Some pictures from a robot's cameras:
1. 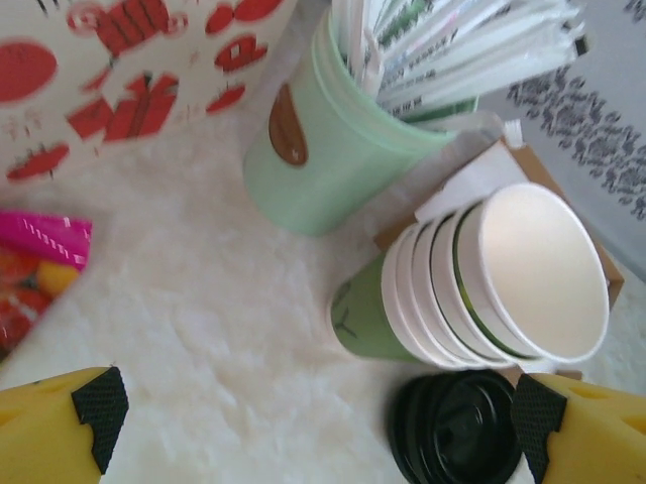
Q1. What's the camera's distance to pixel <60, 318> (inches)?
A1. 9.6 inches

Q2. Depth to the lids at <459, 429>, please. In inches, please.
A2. 11.8 inches

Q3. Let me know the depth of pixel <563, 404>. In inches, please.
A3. 3.0 inches

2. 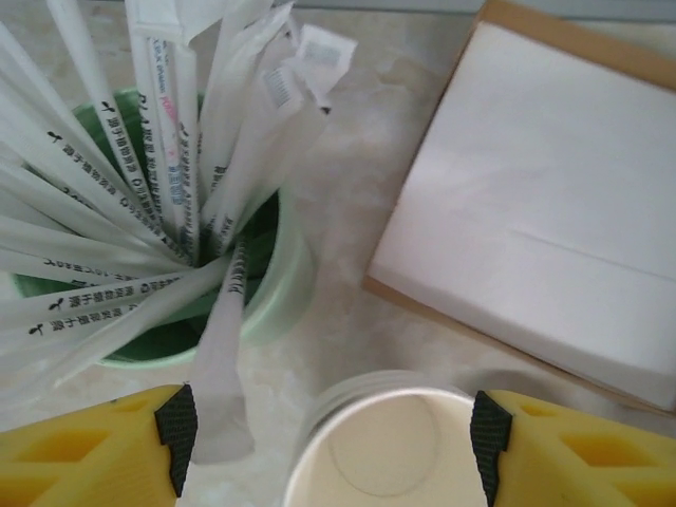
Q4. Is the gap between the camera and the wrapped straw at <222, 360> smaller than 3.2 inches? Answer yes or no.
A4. No

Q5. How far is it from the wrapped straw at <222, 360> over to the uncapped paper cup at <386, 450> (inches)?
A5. 6.0 inches

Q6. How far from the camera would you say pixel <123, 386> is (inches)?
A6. 11.4 inches

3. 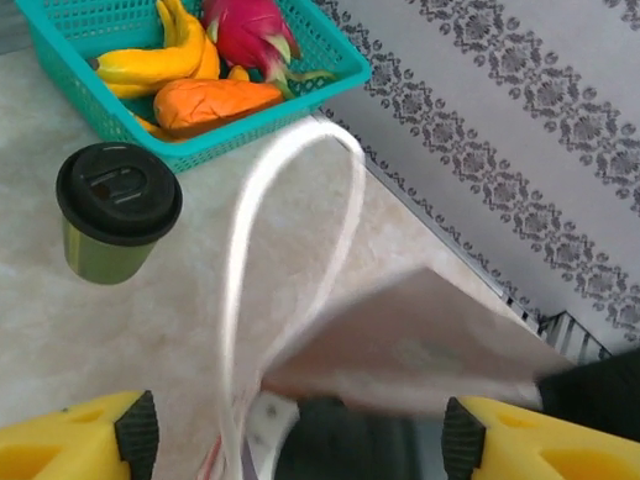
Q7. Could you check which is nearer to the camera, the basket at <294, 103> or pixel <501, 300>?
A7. The basket at <294, 103>

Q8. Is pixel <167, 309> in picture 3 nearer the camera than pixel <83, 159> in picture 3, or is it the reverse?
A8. Pixel <83, 159> in picture 3

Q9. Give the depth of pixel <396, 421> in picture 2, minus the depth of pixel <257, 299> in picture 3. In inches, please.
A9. -10.0 inches

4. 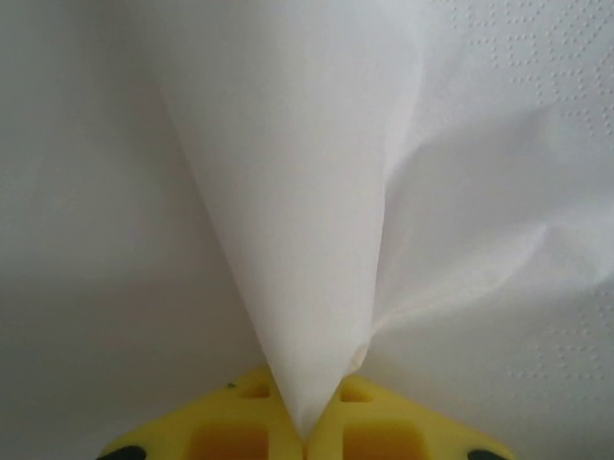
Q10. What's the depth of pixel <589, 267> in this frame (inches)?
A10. 4.0 inches

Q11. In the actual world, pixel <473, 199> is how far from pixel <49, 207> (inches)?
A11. 4.3 inches

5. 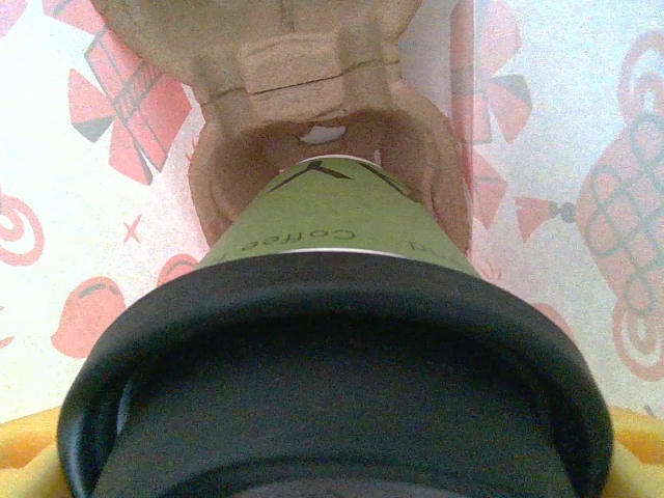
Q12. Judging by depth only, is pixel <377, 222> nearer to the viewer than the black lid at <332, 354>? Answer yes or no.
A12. No

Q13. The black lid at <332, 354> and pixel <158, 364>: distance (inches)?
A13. 1.2 inches

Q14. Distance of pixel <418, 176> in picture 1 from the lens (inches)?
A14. 16.6 inches

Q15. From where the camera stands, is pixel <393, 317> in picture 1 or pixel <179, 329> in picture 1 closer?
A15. Pixel <393, 317> in picture 1

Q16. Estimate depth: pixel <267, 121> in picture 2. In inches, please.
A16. 4.5 inches

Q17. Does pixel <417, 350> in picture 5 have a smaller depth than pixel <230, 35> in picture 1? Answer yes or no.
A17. Yes

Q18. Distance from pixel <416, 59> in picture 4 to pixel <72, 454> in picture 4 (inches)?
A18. 4.8 inches

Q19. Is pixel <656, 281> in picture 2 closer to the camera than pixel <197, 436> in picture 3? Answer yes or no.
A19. Yes

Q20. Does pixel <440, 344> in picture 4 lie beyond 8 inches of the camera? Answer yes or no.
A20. No

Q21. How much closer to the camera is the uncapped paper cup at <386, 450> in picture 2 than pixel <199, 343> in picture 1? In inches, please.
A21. 1.6 inches

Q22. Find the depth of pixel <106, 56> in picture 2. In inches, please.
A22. 13.2 inches

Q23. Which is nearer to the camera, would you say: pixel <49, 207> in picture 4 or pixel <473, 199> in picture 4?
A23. Pixel <473, 199> in picture 4

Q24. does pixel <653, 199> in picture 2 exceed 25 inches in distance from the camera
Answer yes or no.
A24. No

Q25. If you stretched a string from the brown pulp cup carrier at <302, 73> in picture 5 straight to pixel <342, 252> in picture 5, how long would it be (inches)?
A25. 4.0 inches

